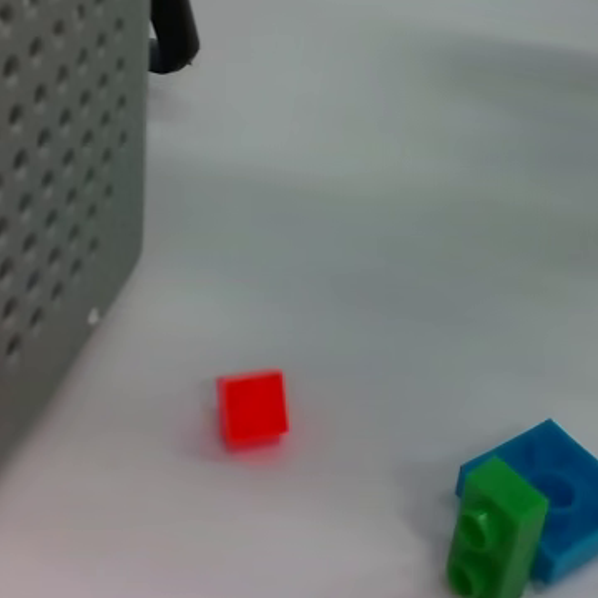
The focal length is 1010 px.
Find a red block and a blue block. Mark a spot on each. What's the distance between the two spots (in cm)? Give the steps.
Red block: pixel (253, 417), depth ≈ 25.2 cm
Blue block: pixel (593, 509), depth ≈ 23.4 cm
Offset across the image ≈ 8.2 cm
Depth offset = 25.2 - 23.4 = 1.8 cm
Distance = √(offset across the image² + depth offset²) = √(8.2² + 1.8²) = 8.4 cm
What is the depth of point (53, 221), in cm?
22.5
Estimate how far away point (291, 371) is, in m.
0.282
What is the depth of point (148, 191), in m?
0.352
